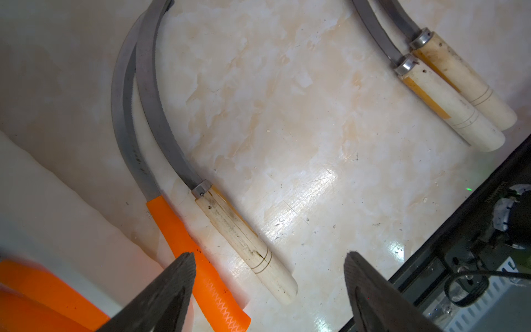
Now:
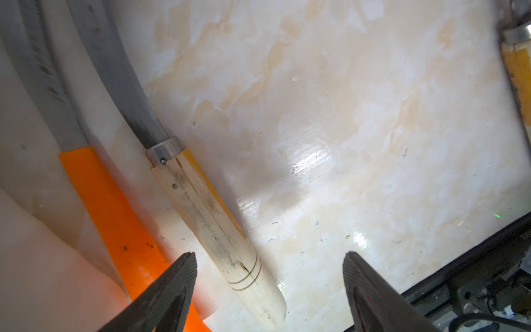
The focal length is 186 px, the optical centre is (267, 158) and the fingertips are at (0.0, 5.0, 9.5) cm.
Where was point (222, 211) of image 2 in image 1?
[239, 219]
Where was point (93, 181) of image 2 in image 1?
[165, 215]
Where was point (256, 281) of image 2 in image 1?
[269, 264]
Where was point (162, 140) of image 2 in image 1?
[199, 183]
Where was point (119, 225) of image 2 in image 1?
[181, 239]
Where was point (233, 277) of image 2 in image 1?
[253, 262]
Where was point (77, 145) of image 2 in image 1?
[155, 196]
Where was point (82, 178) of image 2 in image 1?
[159, 214]
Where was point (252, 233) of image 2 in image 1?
[263, 235]
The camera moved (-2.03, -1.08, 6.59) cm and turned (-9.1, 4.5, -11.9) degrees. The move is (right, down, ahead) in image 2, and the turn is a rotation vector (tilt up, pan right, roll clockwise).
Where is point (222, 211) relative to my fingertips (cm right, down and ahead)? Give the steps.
Match in image 1: (239, 219)
Lens distortion: small
Corrected for the turn = (239, 219) rotated by (9.1, -4.5, 11.9) degrees = (216, 180)
Shift in y = 180 - 211 = -31 px
Pixels from centre = 180 - 158 = 22 px
Depth = (focal length × move down - pixels from centre × move ahead) / shift = (186 × (-1.08) - 22 × 6.59) / (-31) = (-200.88 - 144.98) / (-31) = -345.86 / (-31) = 11.2 cm
Right of the camera ≈ -2.7 cm
Down from the camera ≈ 3.0 cm
Offset = (right, down, depth) - fingertips = (-2.7, 3.0, 11.2) - (0.0, 5.0, 9.5) = (-2.7, -2.0, 1.7) cm
Between the fingers? no
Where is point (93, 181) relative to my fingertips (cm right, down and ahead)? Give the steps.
Match in image 1: (165, 215)
Lens distortion: small
Corrected for the turn = (165, 215) rotated by (9.1, -4.5, 11.9) degrees = (141, 162)
Shift in x = 141 - 93 = 48 px
Pixels from centre = 141 - 267 = -126 px
Depth = (focal length × move right - pixels from centre × move ahead) / shift = (186 × (-2.03) - (-126) × 6.59) / 48 = (-377.58 - (-830.34)) / 48 = 452.76 / 48 = 9.4 cm
Right of the camera = (x - centre x) × depth / focal length = (93 - 267) × 9.4 / 186 = -8.8 cm
Down from the camera = (y - centre y) × depth / focal length = (181 - 158) × 9.4 / 186 = 1.2 cm
Offset = (right, down, depth) - fingertips = (-8.8, 1.2, 9.4) - (0.0, 5.0, 9.5) = (-8.8, -3.8, -0.1) cm
Between the fingers? no
